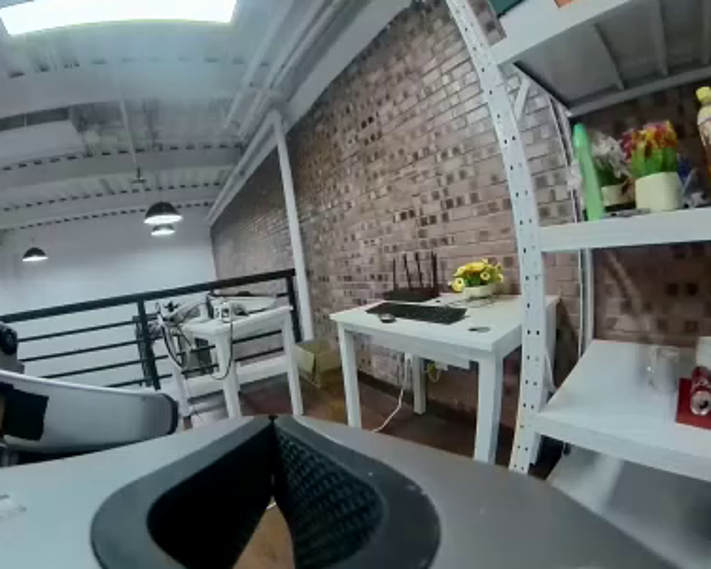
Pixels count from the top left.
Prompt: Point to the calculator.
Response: No calculator in view, so I can't say.

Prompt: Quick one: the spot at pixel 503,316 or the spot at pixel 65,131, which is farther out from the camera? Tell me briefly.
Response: My answer is the spot at pixel 65,131.

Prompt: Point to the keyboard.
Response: 424,312

